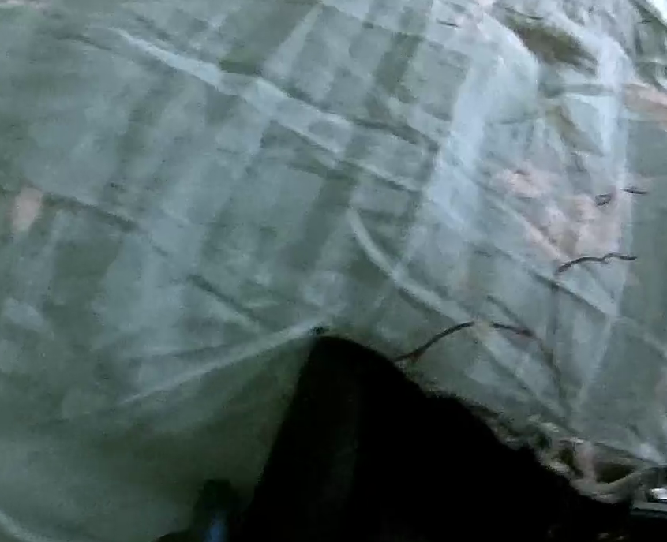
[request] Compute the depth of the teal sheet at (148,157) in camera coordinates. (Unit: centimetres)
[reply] approx. 13.8 cm
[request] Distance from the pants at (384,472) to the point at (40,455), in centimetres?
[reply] approx. 9.4 cm
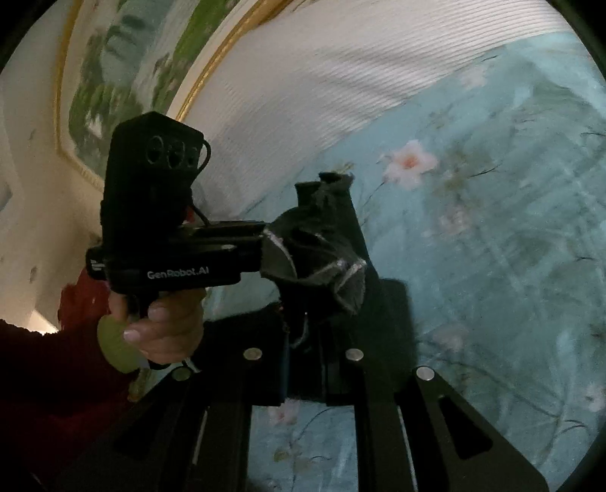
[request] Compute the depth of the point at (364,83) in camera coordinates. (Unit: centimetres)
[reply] approx. 36.3 cm
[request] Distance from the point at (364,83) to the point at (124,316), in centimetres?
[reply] approx. 51.5 cm
